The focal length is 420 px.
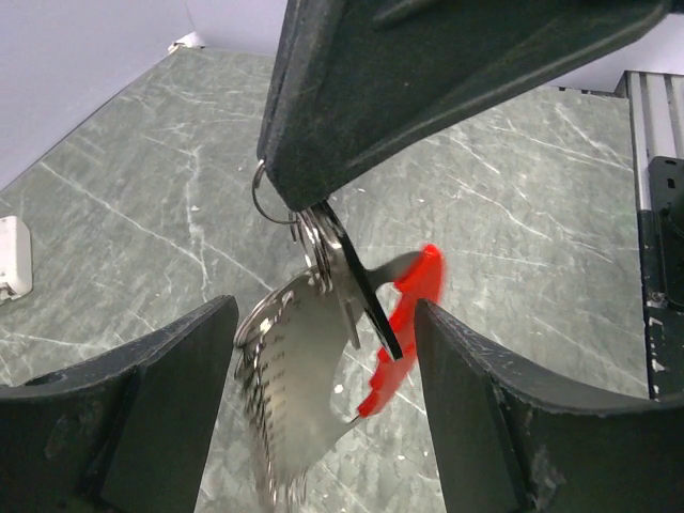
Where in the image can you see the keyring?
[344, 271]

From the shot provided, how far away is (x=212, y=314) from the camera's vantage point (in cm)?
12.2

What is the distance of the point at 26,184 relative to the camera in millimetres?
516

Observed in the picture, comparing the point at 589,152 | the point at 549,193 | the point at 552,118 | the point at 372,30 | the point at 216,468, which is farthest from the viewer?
the point at 552,118

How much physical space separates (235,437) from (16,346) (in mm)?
229

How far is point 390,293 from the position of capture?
37.3 centimetres

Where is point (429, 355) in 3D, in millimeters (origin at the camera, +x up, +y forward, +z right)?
(-28, 123, 26)

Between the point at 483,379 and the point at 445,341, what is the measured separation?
2.6 centimetres

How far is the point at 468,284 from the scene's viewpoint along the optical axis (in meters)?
0.379

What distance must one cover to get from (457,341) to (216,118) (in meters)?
0.559

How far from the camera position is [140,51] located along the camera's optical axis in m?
0.676

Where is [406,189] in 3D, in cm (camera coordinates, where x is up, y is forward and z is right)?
(7.7, 46.1, 7.2)

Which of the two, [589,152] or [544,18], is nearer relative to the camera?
[544,18]

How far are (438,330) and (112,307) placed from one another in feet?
1.220

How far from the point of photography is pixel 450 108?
0.084 m

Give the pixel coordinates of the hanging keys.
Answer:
(294,395)

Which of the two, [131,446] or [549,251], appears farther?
[549,251]

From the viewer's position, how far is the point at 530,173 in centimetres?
46.2

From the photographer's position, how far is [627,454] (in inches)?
1.68
